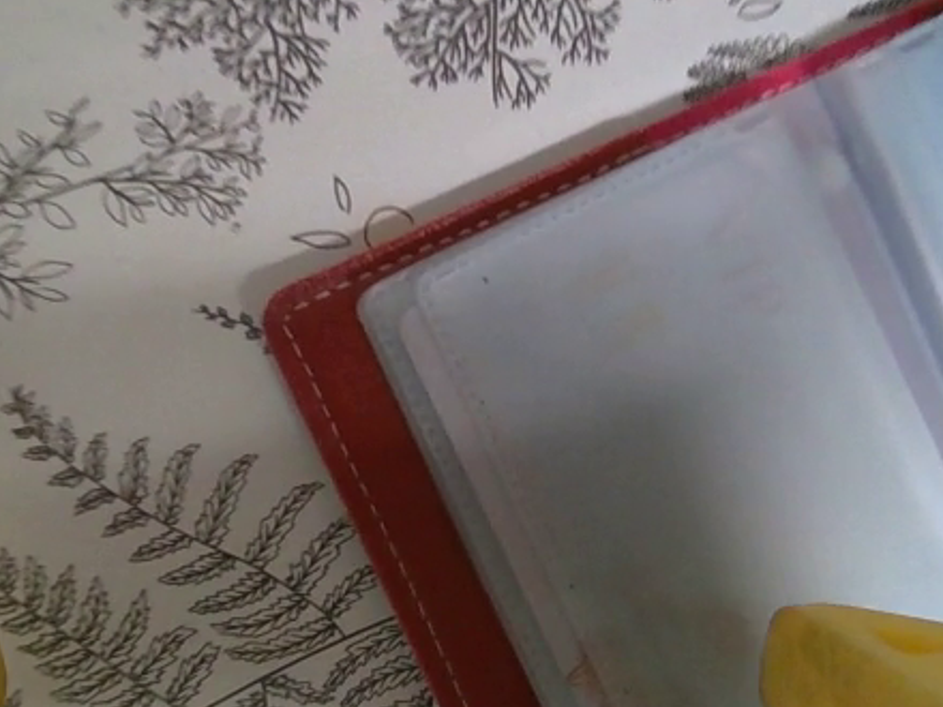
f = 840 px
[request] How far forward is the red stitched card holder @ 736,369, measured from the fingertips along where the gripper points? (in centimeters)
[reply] 3.3
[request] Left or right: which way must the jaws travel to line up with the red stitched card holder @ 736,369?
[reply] right
